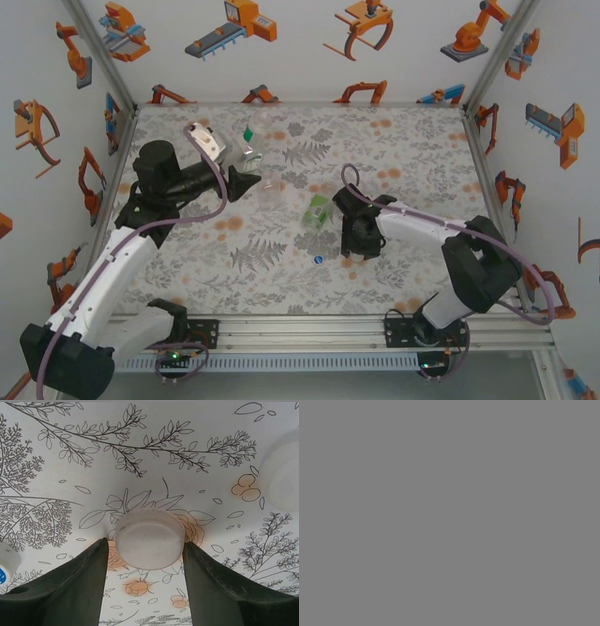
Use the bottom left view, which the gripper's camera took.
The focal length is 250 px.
> Width across the white cap @ column 149, row 539, please. Answer in a sentence.
The white cap @ column 149, row 539 is approximately 1.5 in in width.
